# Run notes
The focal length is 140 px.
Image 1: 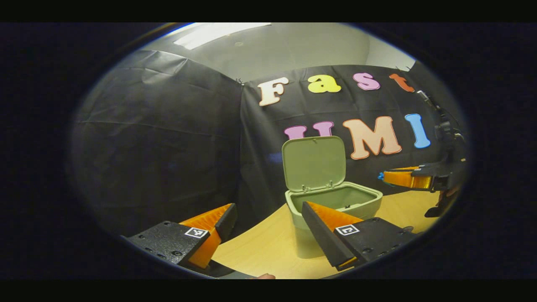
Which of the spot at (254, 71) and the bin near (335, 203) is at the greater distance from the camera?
the spot at (254, 71)
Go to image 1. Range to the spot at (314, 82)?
82 centimeters
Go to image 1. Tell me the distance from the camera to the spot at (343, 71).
69 centimeters
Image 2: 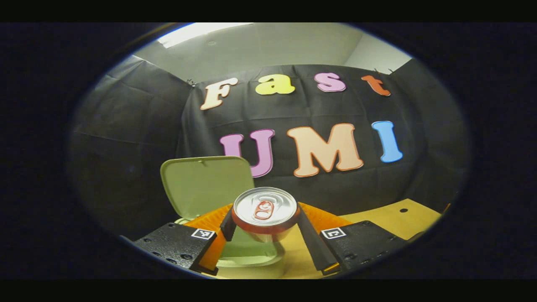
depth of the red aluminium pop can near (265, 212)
11 centimeters
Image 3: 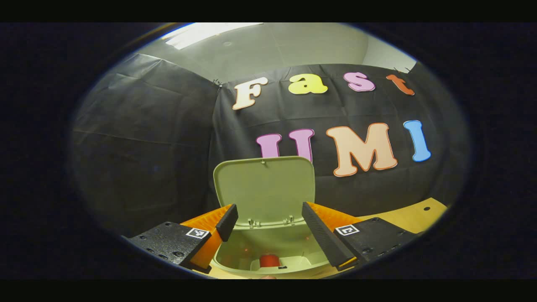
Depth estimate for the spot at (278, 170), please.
24 centimeters
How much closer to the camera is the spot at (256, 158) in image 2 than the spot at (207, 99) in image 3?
19 centimeters
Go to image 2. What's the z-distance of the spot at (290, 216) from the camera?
11 centimeters
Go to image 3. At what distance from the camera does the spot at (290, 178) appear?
25 centimeters
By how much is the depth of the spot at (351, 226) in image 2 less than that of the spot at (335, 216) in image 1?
3 centimeters
